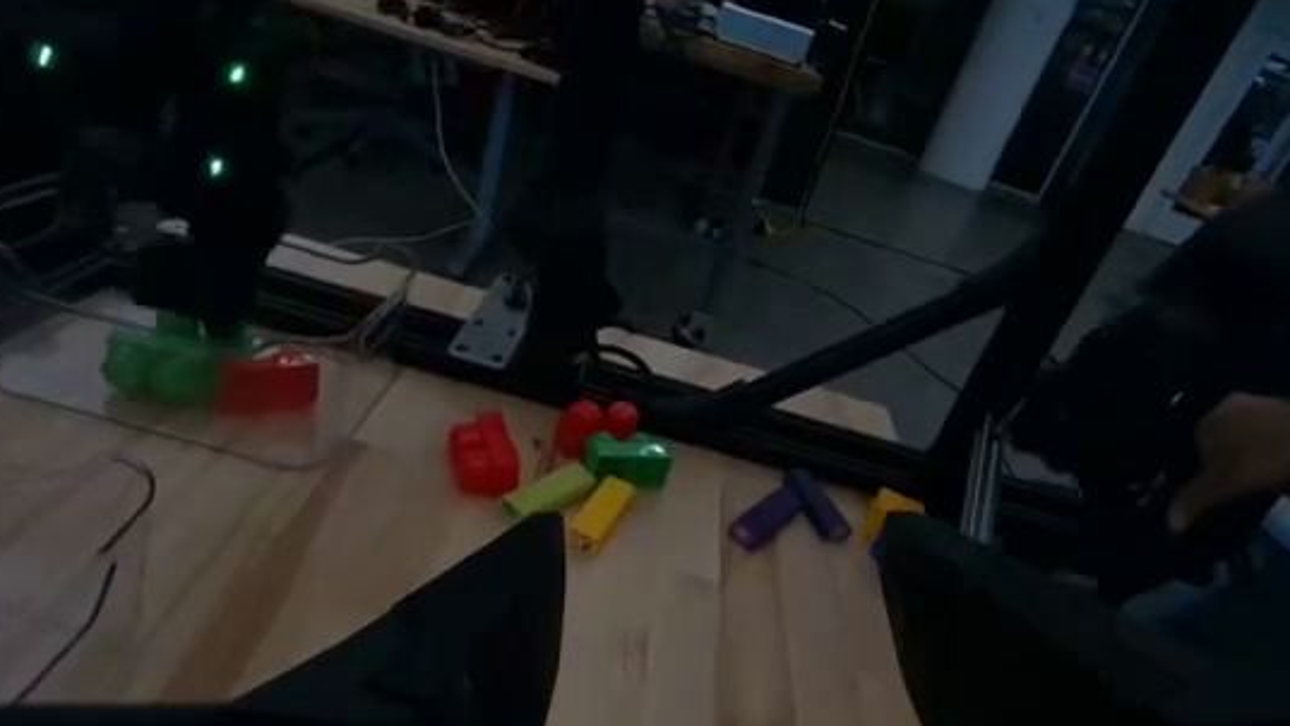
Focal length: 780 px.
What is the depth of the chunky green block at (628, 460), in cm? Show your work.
True size ≈ 6.4 cm
Opposite edges: (587, 460), (671, 460)
Size in the image = 671 - 587 = 84 px
Depth = focal length · true size / size in the image = 780 · 6.4 / 84 = 59.4 cm
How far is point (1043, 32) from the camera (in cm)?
500.7
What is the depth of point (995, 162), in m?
5.413
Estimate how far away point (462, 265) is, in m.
2.840
